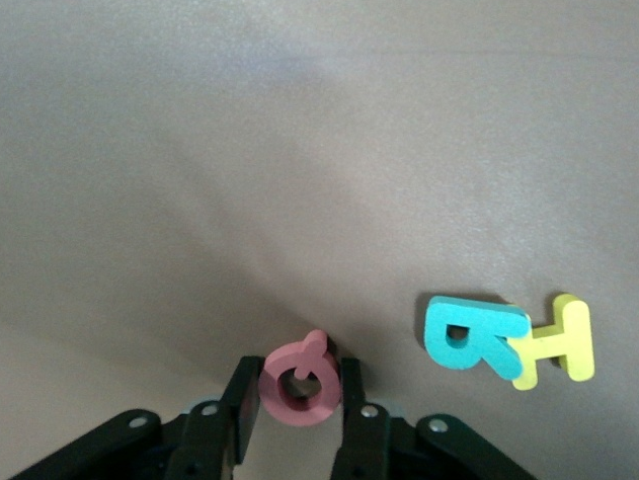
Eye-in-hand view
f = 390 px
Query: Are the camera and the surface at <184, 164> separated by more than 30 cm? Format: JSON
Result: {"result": false}
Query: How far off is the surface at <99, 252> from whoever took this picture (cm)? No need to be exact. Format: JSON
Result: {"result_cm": 15}
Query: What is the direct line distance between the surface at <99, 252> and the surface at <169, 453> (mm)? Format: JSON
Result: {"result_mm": 82}
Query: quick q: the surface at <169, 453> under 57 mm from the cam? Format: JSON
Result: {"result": false}
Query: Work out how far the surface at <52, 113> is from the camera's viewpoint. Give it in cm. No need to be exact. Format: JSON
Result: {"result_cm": 14}
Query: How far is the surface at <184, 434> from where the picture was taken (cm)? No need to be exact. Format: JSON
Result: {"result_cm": 10}
